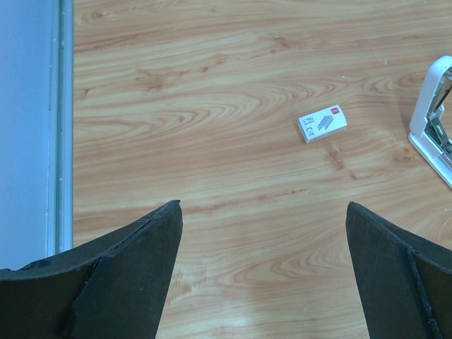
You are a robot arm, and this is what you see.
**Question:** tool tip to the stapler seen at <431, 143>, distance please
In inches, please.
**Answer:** 11.4 in

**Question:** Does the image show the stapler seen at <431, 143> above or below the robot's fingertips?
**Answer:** above

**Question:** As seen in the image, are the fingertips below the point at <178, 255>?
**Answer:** no

